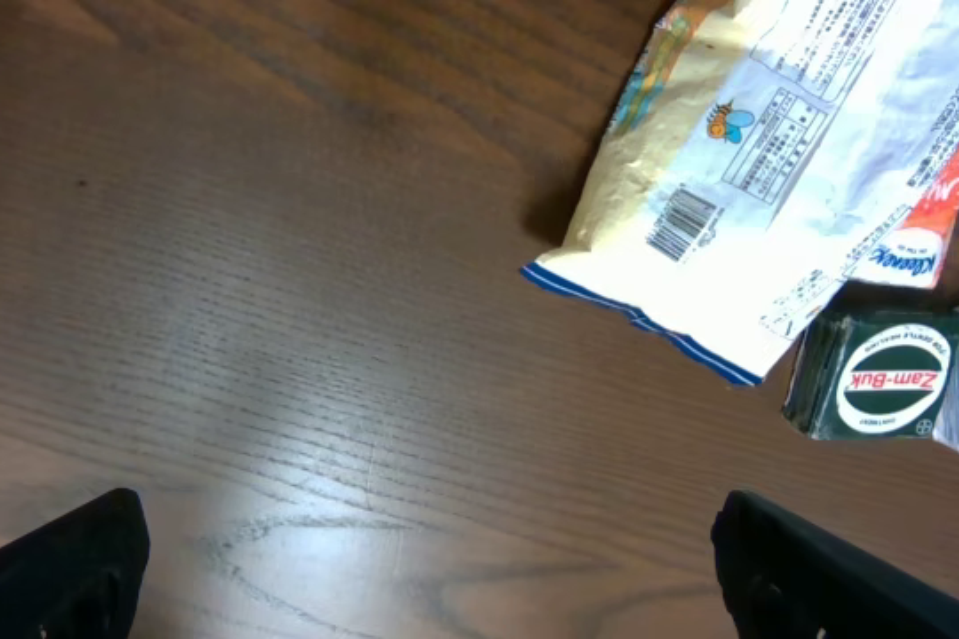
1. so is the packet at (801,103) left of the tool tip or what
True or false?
false
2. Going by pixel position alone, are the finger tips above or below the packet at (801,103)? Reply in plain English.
The finger tips appear below the packet at (801,103) in the picture.
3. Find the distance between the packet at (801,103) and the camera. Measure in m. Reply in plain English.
Its depth is about 0.21 m.
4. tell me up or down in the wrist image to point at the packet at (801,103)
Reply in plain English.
Up, in the image.
